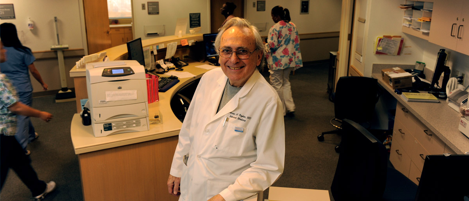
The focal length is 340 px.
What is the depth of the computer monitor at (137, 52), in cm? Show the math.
Endpoints: (139, 37), (143, 66)
True span ≈ 29.5 cm
Span in the image = √((143 - 139)² + (66 - 37)²) = 29 px
Distance = focal length × true span / span in the image = 340 × 29.5 / 29 = 345.9 cm
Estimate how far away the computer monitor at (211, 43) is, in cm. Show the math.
Endpoints: (210, 33), (212, 56)
True span ≈ 33.9 cm
Span in the image = √((212 - 210)² + (56 - 33)²) = 23 px
Distance = focal length × true span / span in the image = 340 × 33.9 / 23 = 501.1 cm
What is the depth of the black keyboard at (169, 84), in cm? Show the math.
Endpoints: (158, 81), (179, 81)
True span ≈ 22.2 cm
Span in the image = 179 - 158 = 21 px
Distance = focal length × true span / span in the image = 340 × 22.2 / 21 = 359.4 cm
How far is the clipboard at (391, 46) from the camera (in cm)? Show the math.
Endpoints: (375, 45), (403, 45)
True span ≈ 32.4 cm
Span in the image = 403 - 375 = 28 px
Distance = focal length × true span / span in the image = 340 × 32.4 / 28 = 393.4 cm
